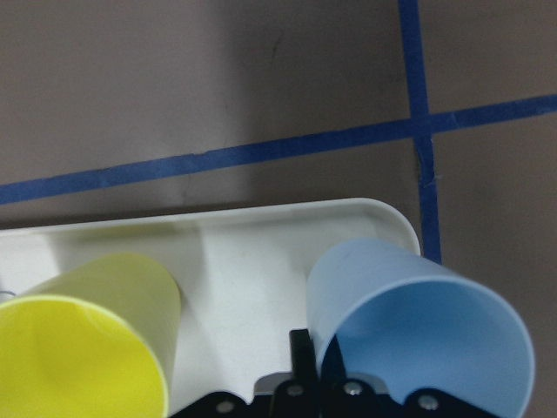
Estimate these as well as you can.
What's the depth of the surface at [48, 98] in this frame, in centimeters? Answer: approx. 19.9 cm
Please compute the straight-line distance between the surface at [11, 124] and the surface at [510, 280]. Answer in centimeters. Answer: approx. 28.4 cm
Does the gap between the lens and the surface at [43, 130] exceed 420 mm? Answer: no
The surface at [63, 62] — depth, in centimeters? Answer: approx. 19.6 cm
